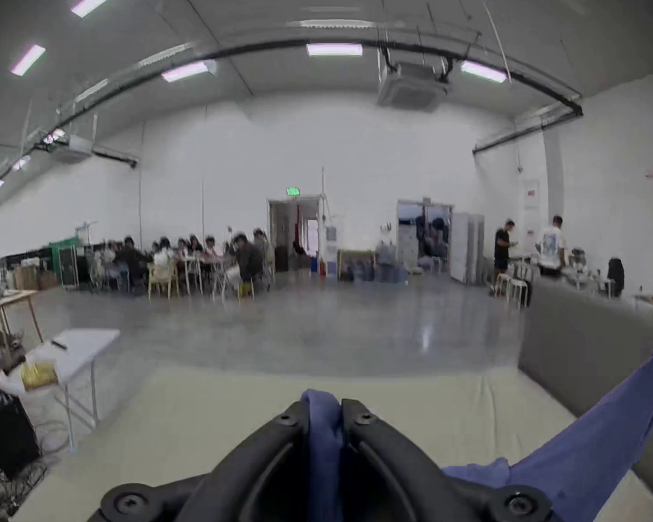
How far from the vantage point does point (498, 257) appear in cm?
488.5

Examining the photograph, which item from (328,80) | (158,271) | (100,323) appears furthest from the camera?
(328,80)

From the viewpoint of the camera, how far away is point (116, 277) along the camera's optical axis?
4.57 m

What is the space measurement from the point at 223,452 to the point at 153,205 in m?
8.20

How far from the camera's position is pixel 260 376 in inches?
44.77

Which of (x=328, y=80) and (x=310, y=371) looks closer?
(x=310, y=371)

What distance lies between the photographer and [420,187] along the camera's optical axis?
665.7 cm

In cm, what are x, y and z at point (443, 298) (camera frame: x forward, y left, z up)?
(470.7, -232.2, -69.8)

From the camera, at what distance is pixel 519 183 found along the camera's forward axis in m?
6.53

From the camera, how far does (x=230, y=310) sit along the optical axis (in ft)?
12.37

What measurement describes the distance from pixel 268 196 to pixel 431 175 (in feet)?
14.84

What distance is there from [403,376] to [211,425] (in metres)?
1.68

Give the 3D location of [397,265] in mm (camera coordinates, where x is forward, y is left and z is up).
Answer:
(6107, -1721, -90)

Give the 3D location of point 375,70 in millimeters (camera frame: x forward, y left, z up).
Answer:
(5299, -1214, 4832)

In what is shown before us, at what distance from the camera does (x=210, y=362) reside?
2.12m

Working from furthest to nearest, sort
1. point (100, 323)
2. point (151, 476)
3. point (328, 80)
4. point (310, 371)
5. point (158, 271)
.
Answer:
point (328, 80) > point (158, 271) > point (100, 323) > point (310, 371) > point (151, 476)

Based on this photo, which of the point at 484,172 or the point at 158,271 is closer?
the point at 158,271

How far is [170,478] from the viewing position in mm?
474

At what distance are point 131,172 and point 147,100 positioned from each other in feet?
8.12

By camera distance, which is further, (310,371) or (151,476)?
(310,371)

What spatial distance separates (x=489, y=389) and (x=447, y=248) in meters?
7.01

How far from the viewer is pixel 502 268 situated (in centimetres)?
485.7

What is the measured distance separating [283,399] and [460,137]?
8097 mm
